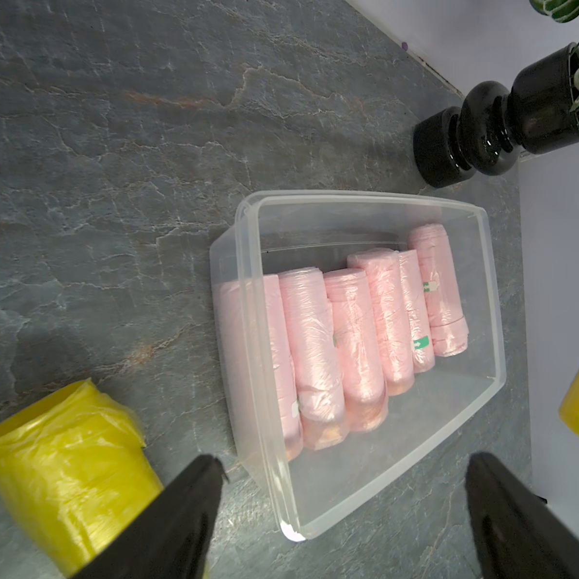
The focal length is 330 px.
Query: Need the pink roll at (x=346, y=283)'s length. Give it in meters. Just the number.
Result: 0.136
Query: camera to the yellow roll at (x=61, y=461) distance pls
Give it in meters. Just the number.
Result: 0.156
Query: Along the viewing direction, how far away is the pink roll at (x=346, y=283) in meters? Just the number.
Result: 0.280
